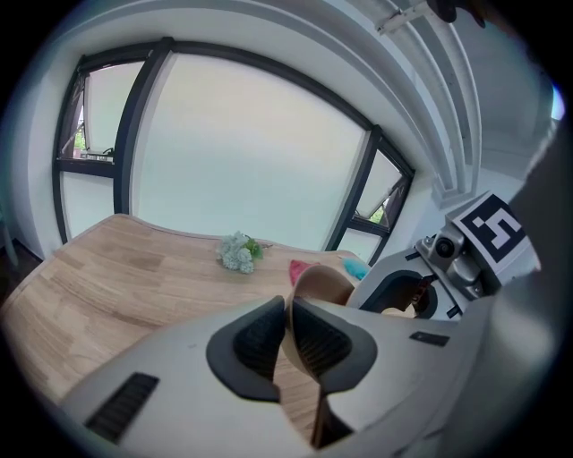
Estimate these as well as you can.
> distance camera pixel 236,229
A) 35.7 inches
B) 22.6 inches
A
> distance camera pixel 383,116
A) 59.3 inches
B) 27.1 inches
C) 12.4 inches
B
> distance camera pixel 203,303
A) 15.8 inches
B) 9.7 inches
B
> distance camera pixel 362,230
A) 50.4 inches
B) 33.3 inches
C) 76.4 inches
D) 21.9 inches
A
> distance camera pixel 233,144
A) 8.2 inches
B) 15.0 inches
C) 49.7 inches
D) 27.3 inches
D
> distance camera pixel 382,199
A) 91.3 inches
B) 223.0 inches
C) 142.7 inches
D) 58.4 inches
D
